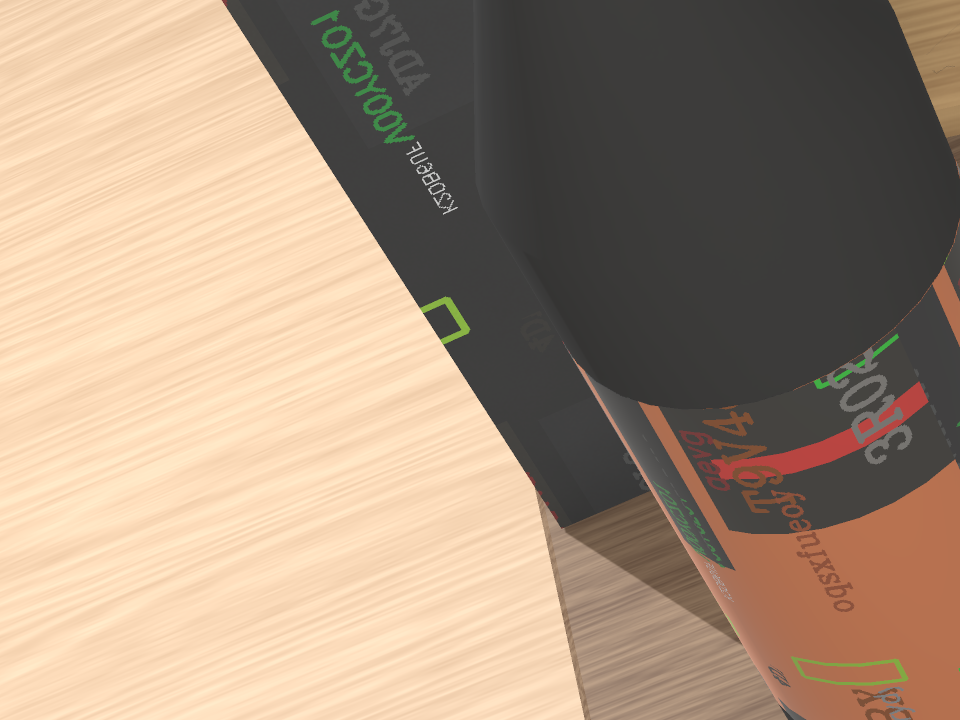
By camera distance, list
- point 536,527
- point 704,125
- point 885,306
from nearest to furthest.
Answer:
point 704,125 < point 885,306 < point 536,527

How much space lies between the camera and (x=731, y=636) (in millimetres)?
602

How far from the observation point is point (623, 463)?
0.633 m

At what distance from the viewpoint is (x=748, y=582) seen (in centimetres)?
48.2

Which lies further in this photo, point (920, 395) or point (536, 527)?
point (536, 527)

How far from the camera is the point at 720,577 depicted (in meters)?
0.490

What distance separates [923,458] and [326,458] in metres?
1.299

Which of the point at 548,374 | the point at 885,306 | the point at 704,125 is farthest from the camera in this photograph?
the point at 548,374

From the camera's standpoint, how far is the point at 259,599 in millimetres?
1679

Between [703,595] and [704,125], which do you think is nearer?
[704,125]

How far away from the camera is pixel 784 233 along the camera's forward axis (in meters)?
0.412

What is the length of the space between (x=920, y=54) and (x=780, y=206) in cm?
29.4

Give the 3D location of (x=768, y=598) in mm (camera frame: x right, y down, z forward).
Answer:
(53, 44, 483)

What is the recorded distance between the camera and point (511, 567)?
63.24 inches

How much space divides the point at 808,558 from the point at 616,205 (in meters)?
0.090

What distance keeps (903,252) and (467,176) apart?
6.15 inches

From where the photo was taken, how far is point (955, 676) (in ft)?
1.616

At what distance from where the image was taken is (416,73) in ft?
1.789

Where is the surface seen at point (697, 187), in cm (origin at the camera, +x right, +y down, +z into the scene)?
(3.4, -2.7, 40.8)

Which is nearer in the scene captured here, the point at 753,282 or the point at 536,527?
the point at 753,282

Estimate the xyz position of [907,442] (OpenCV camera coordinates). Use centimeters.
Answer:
(7.4, 1.4, 45.0)

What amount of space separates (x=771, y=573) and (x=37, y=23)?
1857 millimetres

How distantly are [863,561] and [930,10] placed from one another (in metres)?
0.271
